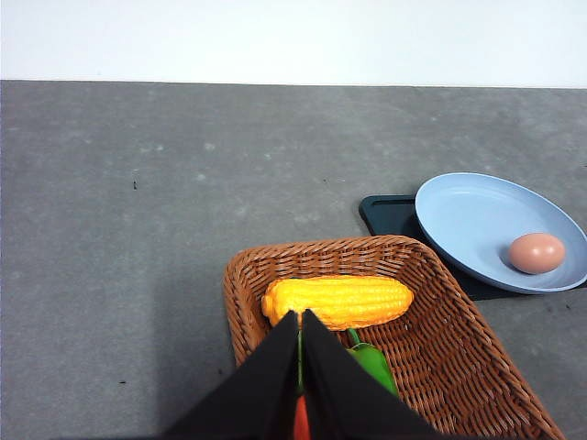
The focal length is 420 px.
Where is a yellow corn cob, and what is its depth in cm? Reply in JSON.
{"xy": [347, 302], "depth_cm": 34.4}
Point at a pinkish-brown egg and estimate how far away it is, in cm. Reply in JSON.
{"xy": [537, 252], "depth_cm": 46.0}
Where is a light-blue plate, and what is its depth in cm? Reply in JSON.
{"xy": [471, 214], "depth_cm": 54.8}
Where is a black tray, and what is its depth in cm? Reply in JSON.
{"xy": [388, 214], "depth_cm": 52.5}
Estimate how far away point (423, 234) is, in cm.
50.6
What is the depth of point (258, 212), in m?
0.500
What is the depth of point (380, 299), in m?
0.357
